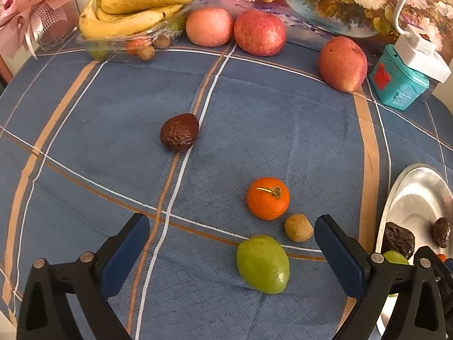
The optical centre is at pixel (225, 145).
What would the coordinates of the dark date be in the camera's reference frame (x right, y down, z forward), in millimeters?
(-45, -20, 172)
